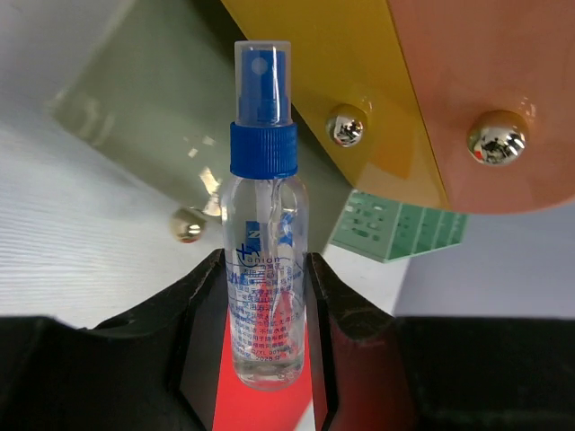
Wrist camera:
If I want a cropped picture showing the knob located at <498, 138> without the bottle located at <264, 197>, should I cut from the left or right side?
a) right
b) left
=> b) left
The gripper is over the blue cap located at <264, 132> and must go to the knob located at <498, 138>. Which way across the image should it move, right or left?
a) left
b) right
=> b) right
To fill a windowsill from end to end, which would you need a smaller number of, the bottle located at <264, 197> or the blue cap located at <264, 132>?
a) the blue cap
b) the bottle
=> b) the bottle
